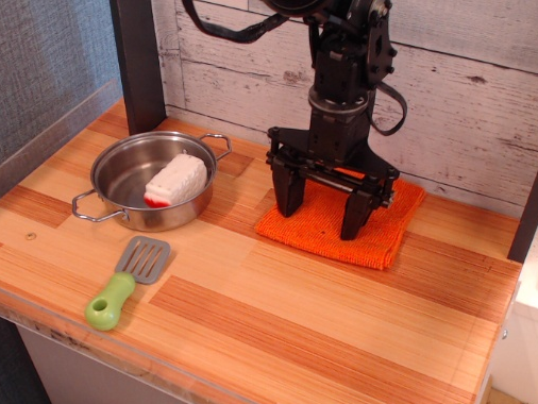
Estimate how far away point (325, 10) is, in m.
0.32
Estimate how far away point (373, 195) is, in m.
0.46
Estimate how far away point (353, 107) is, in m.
0.42
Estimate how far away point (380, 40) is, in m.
0.40
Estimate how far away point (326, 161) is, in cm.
45.6
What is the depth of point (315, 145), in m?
0.45
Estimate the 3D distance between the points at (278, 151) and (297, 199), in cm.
4.6
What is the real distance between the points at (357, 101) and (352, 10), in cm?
8.1
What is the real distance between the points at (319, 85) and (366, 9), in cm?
6.9
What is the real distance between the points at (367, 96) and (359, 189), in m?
0.07
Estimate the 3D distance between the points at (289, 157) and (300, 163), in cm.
0.9
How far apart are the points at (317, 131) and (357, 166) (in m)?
0.04
